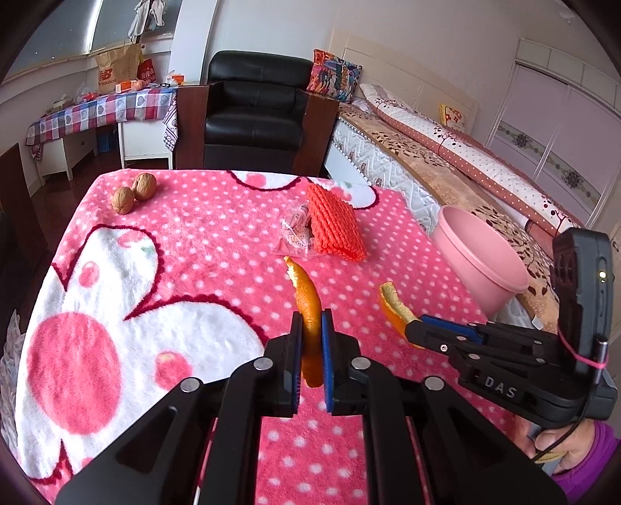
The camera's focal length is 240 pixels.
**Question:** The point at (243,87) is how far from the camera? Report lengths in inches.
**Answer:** Roughly 51.2 inches from the viewpoint.

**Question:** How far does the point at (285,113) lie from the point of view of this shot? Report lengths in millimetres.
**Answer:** Roughly 1361 millimetres from the viewpoint.

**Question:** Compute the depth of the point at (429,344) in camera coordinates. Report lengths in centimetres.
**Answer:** Its depth is about 14.9 centimetres.

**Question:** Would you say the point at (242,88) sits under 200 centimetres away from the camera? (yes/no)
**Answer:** yes

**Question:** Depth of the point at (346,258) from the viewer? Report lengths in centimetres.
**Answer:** Around 24.3 centimetres.

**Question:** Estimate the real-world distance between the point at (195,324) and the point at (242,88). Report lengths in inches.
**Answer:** approx 66.7 inches

